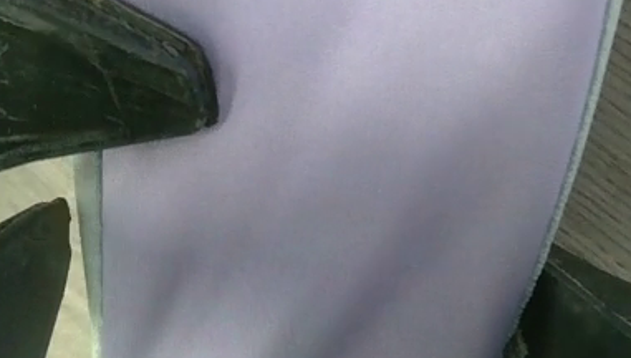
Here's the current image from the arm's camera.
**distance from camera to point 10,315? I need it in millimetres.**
~120 mm

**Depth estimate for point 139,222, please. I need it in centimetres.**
~11.7 cm

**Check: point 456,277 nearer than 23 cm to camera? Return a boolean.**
true

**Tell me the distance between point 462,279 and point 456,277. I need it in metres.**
~0.001 m

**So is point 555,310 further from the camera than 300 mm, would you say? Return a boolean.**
false

